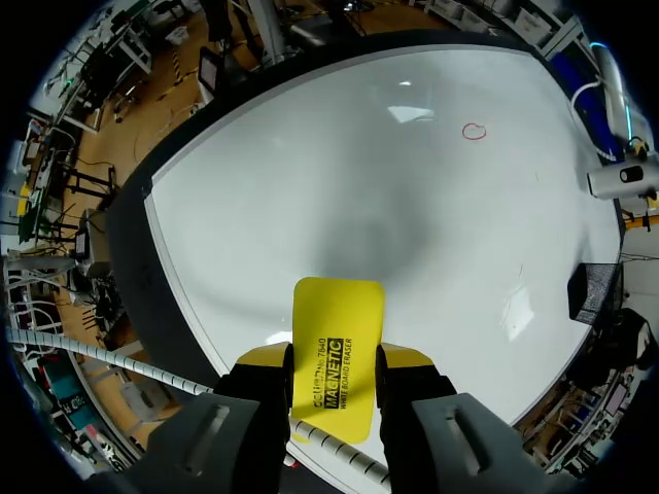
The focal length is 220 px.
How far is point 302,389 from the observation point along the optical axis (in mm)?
90

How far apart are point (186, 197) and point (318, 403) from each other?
0.225 meters

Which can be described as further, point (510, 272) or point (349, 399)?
point (510, 272)

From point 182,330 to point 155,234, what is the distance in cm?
11.5

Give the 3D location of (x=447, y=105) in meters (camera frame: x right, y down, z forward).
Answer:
(0.129, -0.168, 0.182)

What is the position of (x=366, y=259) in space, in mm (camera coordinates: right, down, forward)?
(26, 7, 182)

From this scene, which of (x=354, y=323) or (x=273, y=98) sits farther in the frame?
(x=273, y=98)

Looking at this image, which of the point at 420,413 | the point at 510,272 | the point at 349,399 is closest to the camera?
the point at 420,413

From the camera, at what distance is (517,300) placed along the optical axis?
17.7cm

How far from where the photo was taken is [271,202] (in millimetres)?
185

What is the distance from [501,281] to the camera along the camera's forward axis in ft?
0.585

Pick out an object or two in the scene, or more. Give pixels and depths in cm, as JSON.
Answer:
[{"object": "red circle", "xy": [475, 132], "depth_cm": 18.1}, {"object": "yellow eraser", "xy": [337, 345], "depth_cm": 9.4}]

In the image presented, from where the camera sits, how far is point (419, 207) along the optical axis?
0.596 ft

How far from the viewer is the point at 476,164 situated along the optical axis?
0.181m

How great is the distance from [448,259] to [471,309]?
0.058 m

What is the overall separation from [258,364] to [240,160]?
187 mm

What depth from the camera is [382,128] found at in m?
0.184

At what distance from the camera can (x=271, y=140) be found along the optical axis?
186 mm
